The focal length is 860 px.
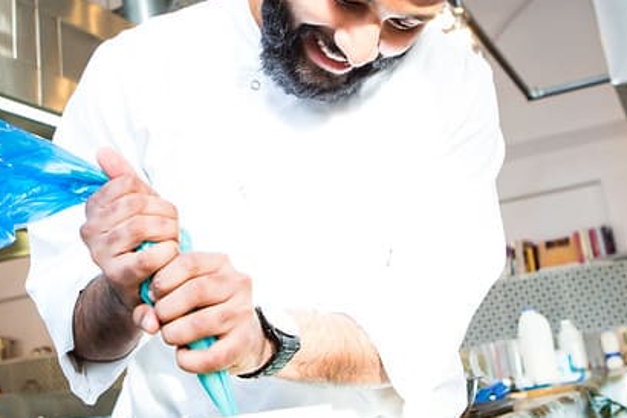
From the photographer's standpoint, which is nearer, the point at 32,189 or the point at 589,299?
the point at 32,189

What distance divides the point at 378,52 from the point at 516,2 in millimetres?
5479

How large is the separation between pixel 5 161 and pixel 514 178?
5.89 meters

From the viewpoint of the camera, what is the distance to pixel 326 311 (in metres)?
1.07

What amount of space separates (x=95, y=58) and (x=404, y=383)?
25.9 inches

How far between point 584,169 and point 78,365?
18.1 feet

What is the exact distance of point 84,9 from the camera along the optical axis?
270 cm

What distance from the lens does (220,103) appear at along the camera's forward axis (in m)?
1.21

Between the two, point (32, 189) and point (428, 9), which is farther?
point (428, 9)

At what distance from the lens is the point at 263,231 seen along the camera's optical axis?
1.15 metres

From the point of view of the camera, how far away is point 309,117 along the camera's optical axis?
47.6 inches

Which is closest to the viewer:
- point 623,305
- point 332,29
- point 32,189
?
point 32,189

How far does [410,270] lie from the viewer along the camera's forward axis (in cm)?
107

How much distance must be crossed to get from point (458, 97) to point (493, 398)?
1086 mm

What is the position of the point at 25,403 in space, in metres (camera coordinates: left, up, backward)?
(1.24, -0.83, -3.70)

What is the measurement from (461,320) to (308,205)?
0.85ft

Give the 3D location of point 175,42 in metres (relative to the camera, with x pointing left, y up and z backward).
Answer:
(0.20, 0.25, -1.24)

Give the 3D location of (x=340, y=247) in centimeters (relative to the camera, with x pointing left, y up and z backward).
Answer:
(-3, -5, -115)

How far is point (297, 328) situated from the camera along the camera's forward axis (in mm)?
881

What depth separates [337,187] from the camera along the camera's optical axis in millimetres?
1175

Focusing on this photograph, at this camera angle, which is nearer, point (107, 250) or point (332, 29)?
point (107, 250)

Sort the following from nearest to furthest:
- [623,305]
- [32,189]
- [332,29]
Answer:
[32,189]
[332,29]
[623,305]

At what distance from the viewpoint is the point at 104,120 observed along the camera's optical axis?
121 centimetres
